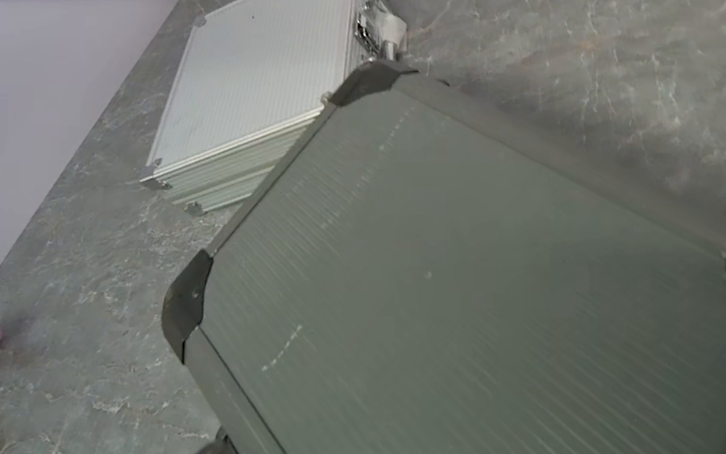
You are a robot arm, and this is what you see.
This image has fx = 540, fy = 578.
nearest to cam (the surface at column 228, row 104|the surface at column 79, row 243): the surface at column 228, row 104
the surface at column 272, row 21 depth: 53.6 cm
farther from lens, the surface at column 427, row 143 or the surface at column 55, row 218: the surface at column 55, row 218
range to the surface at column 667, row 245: 20.6 cm
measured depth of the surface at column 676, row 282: 19.8 cm
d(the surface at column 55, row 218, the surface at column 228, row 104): 30.5 cm
